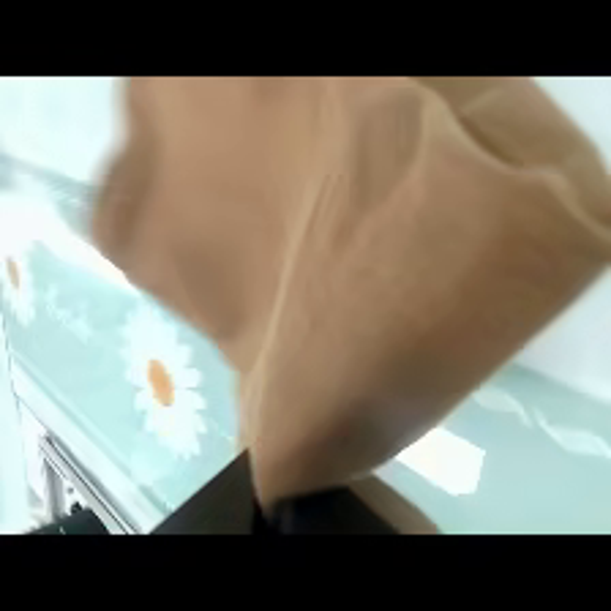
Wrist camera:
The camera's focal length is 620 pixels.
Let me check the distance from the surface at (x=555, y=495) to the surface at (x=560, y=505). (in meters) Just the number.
0.005

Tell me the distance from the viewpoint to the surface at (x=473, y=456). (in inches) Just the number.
11.1

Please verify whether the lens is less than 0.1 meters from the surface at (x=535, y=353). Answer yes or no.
no

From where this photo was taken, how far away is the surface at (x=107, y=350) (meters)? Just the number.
0.584

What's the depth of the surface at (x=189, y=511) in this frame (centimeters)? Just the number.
14.3

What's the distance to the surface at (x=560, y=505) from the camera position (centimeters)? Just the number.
25.6

